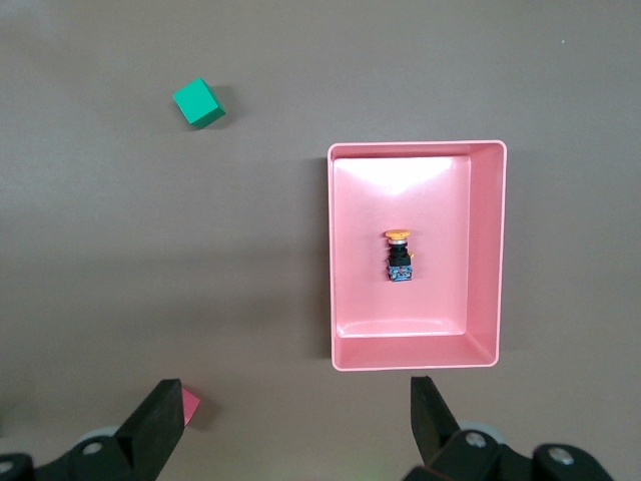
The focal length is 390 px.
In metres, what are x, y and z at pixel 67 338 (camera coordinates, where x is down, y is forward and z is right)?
(0.164, 0.655, -0.436)

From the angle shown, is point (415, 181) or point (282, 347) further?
point (282, 347)

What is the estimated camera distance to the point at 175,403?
0.471ft

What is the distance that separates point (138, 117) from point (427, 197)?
0.47 meters

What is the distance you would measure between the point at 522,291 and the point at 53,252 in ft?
2.56

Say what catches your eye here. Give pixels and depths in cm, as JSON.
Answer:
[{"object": "button", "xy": [399, 257], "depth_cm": 60.3}, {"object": "bin", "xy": [415, 147], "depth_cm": 54.1}]

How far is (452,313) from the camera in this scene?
2.129 ft

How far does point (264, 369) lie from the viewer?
663mm

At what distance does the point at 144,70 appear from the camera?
1.951 feet

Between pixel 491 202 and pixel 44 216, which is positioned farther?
pixel 44 216

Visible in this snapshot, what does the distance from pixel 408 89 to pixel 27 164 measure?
2.019ft

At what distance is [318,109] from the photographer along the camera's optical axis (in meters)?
0.60

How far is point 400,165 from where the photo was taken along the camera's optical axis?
0.61 metres

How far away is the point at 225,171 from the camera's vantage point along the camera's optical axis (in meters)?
0.62

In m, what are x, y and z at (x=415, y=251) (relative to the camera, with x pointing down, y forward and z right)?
(0.015, 0.634, 0.151)

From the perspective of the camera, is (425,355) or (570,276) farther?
(570,276)

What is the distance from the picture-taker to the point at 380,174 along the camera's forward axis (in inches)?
24.27

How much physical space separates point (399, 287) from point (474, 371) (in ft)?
0.66
